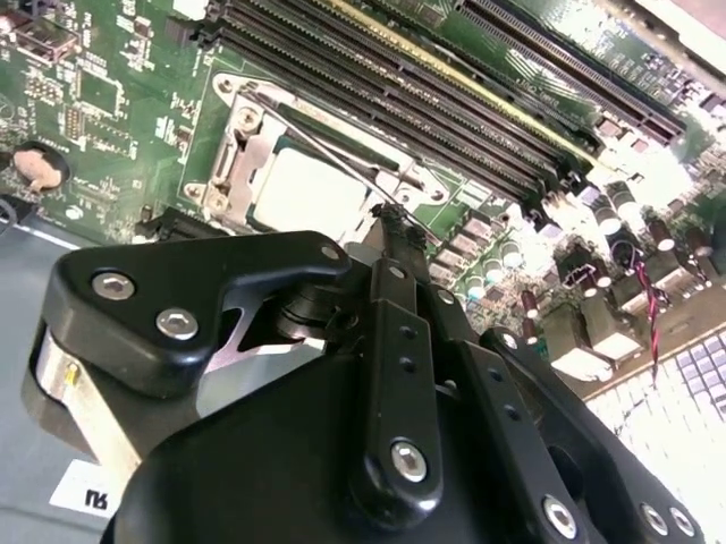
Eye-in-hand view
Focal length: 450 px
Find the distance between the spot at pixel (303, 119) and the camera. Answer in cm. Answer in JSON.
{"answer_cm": 17.2}
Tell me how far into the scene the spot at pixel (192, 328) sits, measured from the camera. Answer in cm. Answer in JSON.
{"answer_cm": 7.3}
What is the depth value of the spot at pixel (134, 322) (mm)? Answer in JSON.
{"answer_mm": 69}
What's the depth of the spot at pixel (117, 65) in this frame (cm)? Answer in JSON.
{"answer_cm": 16.7}
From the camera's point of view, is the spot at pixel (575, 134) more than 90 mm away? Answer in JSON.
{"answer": true}
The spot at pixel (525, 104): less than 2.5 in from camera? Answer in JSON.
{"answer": false}
